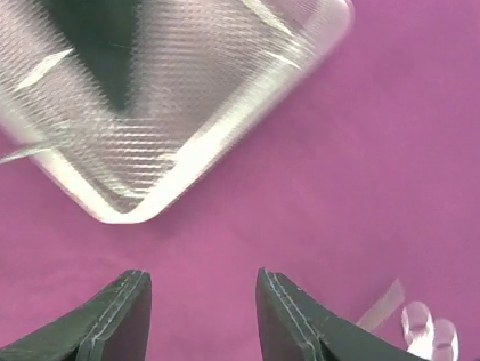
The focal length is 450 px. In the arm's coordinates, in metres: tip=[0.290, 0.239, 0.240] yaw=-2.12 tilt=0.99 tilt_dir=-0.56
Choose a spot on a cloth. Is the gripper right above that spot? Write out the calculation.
Cloth: pixel (413, 165)
Spot straight below the gripper: (195, 272)
Offset right in the image ≈ 0.196 m
Offset up in the image ≈ 0.098 m
Image right, in the arm's axes = (cos(yaw), sin(yaw)) = (cos(-2.12), sin(-2.12)) = (-0.522, -0.853)
Image up, in the arm's axes = (-sin(yaw), cos(yaw)) = (0.853, -0.522)
Move = offset right × image right + offset up × image up = 0.196 × (-0.522, -0.853) + 0.098 × (0.853, -0.522) = (-0.019, -0.218) m
Target = tip + move = (0.290, 0.239) + (-0.019, -0.218) = (0.271, 0.021) m
Distance to move = √((-0.019)² + (-0.218)²) = 0.219 m
Lined up (within 0.02 m)? 0.219 ≥ 0.02, so no
